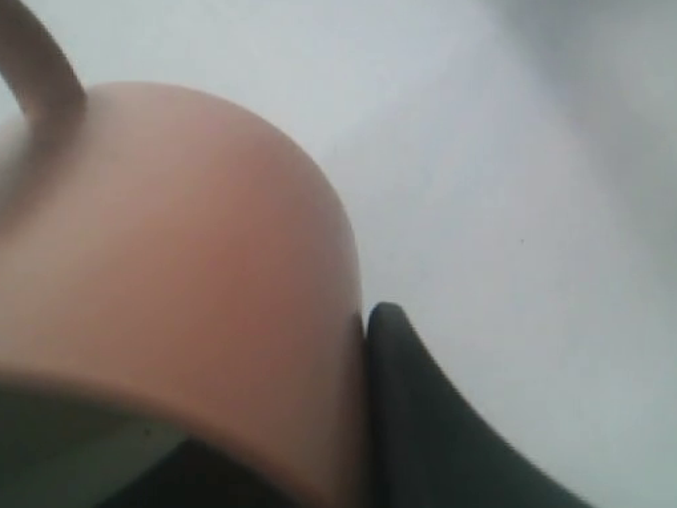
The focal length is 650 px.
[INFO] pixel <315, 3> camera range: 23.7 cm
[INFO] pixel <637, 349> depth (from camera): 28.9 cm
[INFO] farther object (pixel <442, 32> | pixel <523, 420>): Pixel <523, 420>
[INFO] depth to pixel <557, 314>: 28.0 cm
